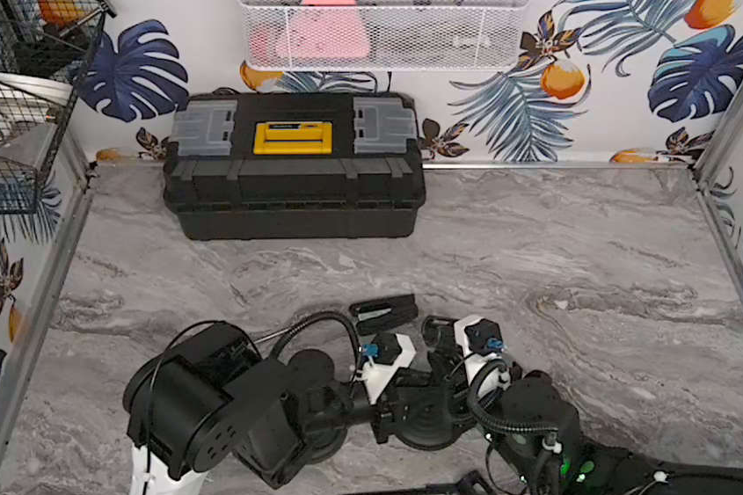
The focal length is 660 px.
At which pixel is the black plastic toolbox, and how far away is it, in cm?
(244, 165), 99.5 cm
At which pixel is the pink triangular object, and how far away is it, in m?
(329, 21), 0.938 m
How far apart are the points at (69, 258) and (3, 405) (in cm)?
25.8
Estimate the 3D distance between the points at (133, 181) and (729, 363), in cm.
104.7
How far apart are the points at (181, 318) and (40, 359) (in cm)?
21.3
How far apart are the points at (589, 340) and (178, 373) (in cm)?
67.3
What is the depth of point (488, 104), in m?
1.16
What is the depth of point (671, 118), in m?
1.20
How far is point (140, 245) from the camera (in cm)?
112.6
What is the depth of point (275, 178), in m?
1.00
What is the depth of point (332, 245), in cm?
112.1
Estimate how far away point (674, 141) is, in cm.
124.9
